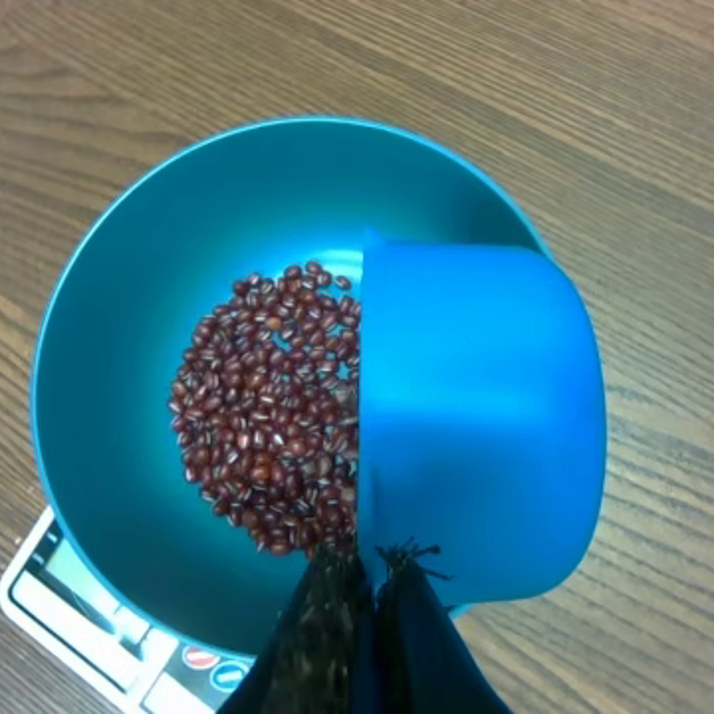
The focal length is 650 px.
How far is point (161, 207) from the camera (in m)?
0.220
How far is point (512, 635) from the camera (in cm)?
26.6
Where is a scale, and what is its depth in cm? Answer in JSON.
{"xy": [155, 675], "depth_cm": 25.5}
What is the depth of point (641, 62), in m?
0.325
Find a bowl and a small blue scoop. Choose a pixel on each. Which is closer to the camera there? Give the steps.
Bowl: pixel (274, 195), depth ≈ 23.4 cm
Small blue scoop: pixel (480, 373), depth ≈ 11.2 cm
Compare the depths: 11.2 < 23.4
Closer to the camera: small blue scoop
